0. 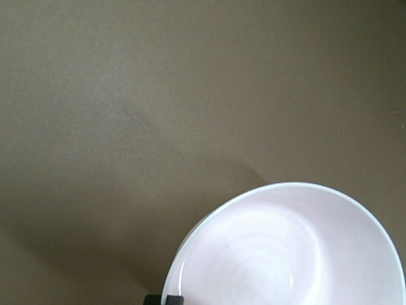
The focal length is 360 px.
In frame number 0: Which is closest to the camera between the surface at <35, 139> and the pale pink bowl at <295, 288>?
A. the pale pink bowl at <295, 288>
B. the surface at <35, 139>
A
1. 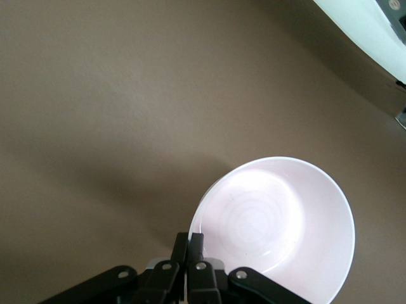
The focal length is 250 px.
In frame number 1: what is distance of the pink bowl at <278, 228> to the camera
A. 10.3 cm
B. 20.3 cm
B
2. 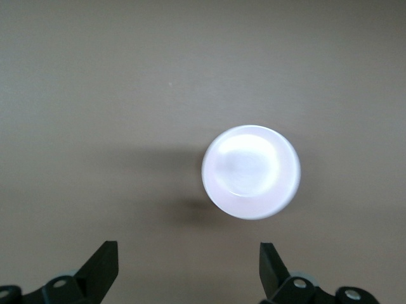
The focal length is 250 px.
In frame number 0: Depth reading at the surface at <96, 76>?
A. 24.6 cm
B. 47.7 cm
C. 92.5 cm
A
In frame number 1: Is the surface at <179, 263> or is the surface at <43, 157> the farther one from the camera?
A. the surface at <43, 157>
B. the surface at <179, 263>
A
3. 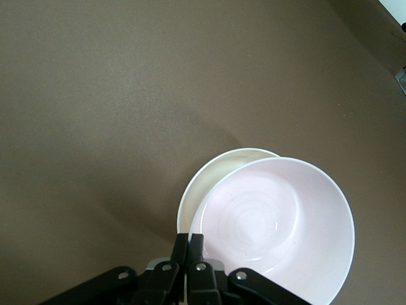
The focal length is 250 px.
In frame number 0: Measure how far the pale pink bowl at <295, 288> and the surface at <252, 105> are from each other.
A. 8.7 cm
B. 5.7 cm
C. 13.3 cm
C
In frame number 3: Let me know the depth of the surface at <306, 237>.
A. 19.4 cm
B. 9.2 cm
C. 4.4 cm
A
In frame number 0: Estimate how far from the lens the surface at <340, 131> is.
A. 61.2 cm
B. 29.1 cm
B
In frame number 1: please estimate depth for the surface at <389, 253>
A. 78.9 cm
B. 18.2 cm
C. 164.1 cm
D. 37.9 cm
D
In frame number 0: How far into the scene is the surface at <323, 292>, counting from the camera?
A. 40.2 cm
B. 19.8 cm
B
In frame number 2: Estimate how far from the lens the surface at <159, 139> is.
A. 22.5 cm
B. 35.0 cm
B
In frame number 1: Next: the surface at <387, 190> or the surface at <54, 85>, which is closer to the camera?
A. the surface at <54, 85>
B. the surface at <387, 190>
A
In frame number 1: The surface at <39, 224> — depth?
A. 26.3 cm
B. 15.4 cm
A
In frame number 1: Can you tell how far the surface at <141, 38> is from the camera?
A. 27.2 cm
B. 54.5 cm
A
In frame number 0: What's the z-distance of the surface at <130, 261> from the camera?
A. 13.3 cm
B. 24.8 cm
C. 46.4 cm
B
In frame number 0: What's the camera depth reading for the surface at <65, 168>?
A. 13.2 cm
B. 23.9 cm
B
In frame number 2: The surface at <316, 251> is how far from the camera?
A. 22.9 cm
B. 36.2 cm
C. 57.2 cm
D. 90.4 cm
B
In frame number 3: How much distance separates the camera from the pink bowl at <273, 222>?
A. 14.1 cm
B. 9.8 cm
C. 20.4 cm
C
